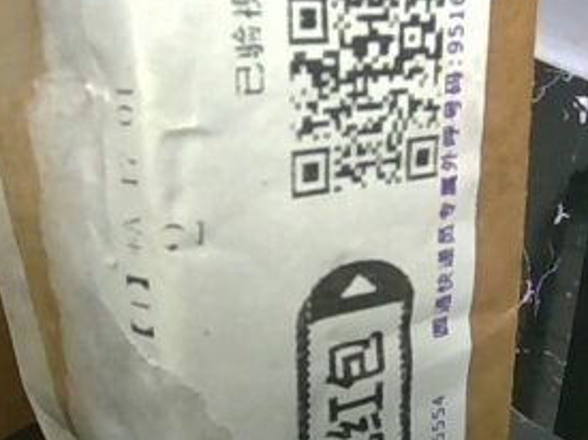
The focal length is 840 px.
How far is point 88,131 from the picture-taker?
0.065 metres

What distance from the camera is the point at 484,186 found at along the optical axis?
8.0 centimetres

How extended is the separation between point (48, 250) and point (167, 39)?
24 millimetres

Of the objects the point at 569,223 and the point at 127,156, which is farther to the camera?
the point at 569,223

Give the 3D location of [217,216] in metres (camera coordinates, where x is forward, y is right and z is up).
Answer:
(0.065, -0.006, 0.000)

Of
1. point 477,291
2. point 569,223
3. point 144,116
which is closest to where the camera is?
point 144,116

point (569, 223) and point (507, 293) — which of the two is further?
point (569, 223)

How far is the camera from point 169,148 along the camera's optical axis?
0.204 ft

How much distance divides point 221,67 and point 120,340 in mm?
24

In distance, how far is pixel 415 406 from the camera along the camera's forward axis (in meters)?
0.081

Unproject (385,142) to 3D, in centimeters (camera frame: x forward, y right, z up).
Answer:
(7.2, 0.8, 0.7)

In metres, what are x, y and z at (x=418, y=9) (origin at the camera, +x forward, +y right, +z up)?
(0.071, 0.010, 0.018)

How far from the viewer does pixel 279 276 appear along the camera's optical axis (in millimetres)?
69

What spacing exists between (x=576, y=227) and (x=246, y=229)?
0.481 metres

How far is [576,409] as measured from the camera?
38.6 centimetres

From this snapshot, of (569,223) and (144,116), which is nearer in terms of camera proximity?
(144,116)

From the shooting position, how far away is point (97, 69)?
0.062 meters

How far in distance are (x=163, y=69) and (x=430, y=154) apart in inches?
1.04

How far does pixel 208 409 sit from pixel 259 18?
1.24 inches

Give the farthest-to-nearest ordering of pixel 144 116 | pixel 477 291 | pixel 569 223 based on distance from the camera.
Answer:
1. pixel 569 223
2. pixel 477 291
3. pixel 144 116

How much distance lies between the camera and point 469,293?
0.082 meters

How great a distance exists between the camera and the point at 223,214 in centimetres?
6.5
